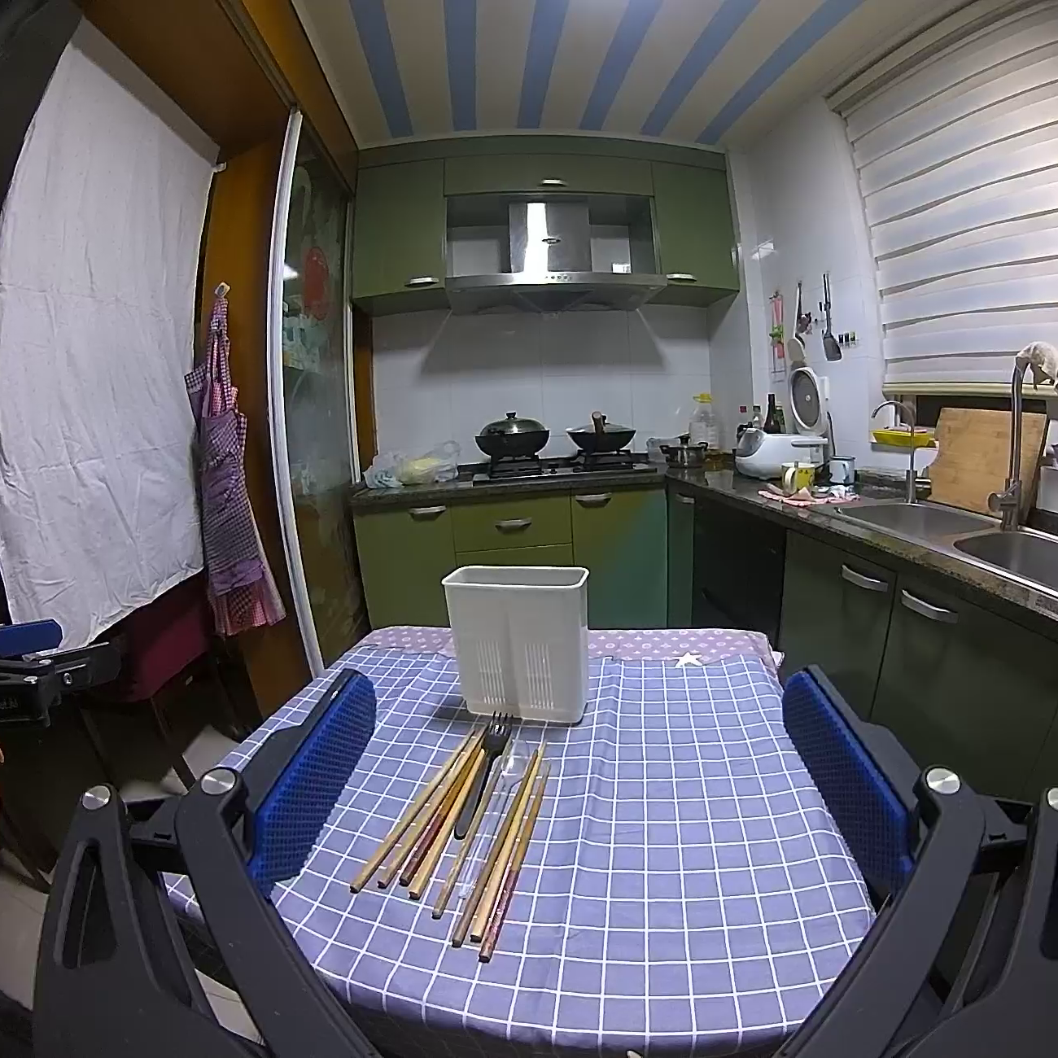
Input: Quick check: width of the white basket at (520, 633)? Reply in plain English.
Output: It measures about 14.2 centimetres.
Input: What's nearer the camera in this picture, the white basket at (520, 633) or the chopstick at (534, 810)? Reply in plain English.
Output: The chopstick is nearer.
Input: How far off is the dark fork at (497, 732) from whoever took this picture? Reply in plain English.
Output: Its depth is about 49.9 centimetres.
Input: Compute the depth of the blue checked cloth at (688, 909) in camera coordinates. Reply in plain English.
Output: 26.8 centimetres or so.
